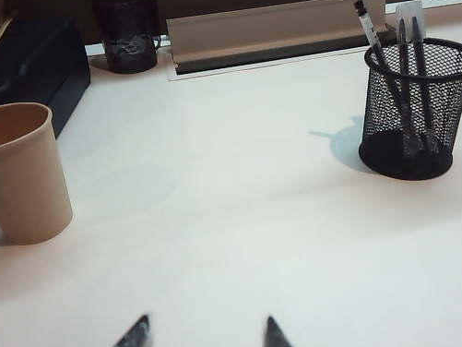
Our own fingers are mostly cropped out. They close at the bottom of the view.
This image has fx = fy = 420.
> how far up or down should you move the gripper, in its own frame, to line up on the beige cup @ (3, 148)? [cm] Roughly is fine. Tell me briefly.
It's 5cm down.
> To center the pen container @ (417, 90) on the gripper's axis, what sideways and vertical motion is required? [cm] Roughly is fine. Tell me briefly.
It's 14cm right and 3cm down in the gripper's frame.
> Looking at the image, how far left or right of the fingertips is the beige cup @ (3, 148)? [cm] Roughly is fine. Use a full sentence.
Measured sideways from the fingers, the position of the beige cup @ (3, 148) is 16cm left.
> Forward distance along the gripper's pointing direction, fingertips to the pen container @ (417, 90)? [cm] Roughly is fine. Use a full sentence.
Ignoring sideways offset, the pen container @ (417, 90) is ahead of the fingertips along the tool axis by 25cm.
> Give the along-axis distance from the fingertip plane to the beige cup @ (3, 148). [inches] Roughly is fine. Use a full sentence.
To be level with the beige cup @ (3, 148), the gripper must still advance 7in.
